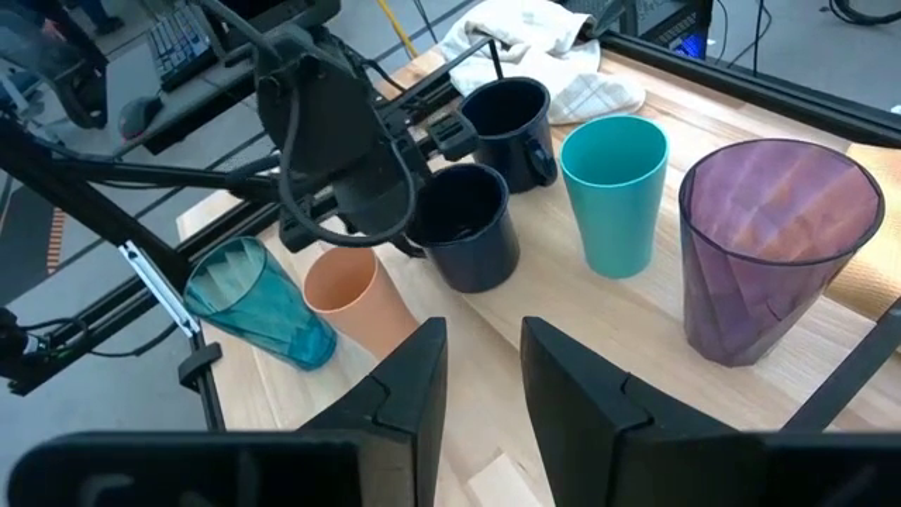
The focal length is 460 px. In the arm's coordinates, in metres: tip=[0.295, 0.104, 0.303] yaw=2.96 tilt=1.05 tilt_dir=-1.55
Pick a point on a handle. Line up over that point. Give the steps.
Handle: pixel (542, 164)
Going straight down, the gripper lands: below the picture
Error right in the picture ≈ 0.012 m
Error up in the picture ≈ 0.308 m
Picture right, in the arm's axes = (cos(yaw), sin(yaw)) = (cos(2.96), sin(2.96)) = (-0.984, 0.181)
Picture up, in the arm's axes = (-sin(yaw), cos(yaw)) = (-0.181, -0.984)
Move = error right * picture right + error up * picture up = 0.012 * (-0.984, 0.181) + 0.308 * (-0.181, -0.984) = (-0.068, -0.301) m
Goal = tip + move = (0.295, 0.104) + (-0.068, -0.301) = (0.227, -0.197) m
Distance to move = sqrt((-0.068)^2 + (-0.301)^2) = 0.309 m
Lined up before moving (within 0.02 m)? 0.309 >= 0.02, so no
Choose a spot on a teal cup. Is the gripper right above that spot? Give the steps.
Teal cup: pixel (614, 149)
Going straight down, the gripper lands: below the picture
Error right in the picture ≈ 0.072 m
Error up in the picture ≈ 0.246 m
Picture right, in the arm's axes = (cos(yaw), sin(yaw)) = (cos(2.96), sin(2.96)) = (-0.984, 0.181)
Picture up, in the arm's axes = (-sin(yaw), cos(yaw)) = (-0.181, -0.984)
Move = error right * picture right + error up * picture up = 0.072 * (-0.984, 0.181) + 0.246 * (-0.181, -0.984) = (-0.115, -0.229) m
Goal = tip + move = (0.295, 0.104) + (-0.115, -0.229) = (0.180, -0.125) m
Distance to move = sqrt((-0.115)^2 + (-0.229)^2) = 0.256 m
Lined up (within 0.02 m)? 0.256 >= 0.02, so no
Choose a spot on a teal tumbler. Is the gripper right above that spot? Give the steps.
Teal tumbler: pixel (242, 293)
Going straight down, the gripper lands: below the picture
Error right in the picture ≈ -0.287 m
Error up in the picture ≈ 0.188 m
Picture right, in the arm's axes = (cos(yaw), sin(yaw)) = (cos(2.96), sin(2.96)) = (-0.984, 0.181)
Picture up, in the arm's axes = (-sin(yaw), cos(yaw)) = (-0.181, -0.984)
Move = error right * picture right + error up * picture up = -0.287 * (-0.984, 0.181) + 0.188 * (-0.181, -0.984) = (0.248, -0.237) m
Goal = tip + move = (0.295, 0.104) + (0.248, -0.237) = (0.543, -0.133) m
Distance to move = sqrt(0.248^2 + (-0.237)^2) = 0.343 m
Lined up (within 0.02 m)? 0.343 >= 0.02, so no
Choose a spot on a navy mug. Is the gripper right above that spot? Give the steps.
Navy mug: pixel (504, 107)
Going straight down, the gripper lands: below the picture
Error right in the picture ≈ -0.016 m
Error up in the picture ≈ 0.388 m
Picture right, in the arm's axes = (cos(yaw), sin(yaw)) = (cos(2.96), sin(2.96)) = (-0.984, 0.181)
Picture up, in the arm's axes = (-sin(yaw), cos(yaw)) = (-0.181, -0.984)
Move = error right * picture right + error up * picture up = -0.016 * (-0.984, 0.181) + 0.388 * (-0.181, -0.984) = (-0.054, -0.385) m
Goal = tip + move = (0.295, 0.104) + (-0.054, -0.385) = (0.241, -0.281) m
Distance to move = sqrt((-0.054)^2 + (-0.385)^2) = 0.389 m
Lined up (within 0.02 m)? 0.389 >= 0.02, so no
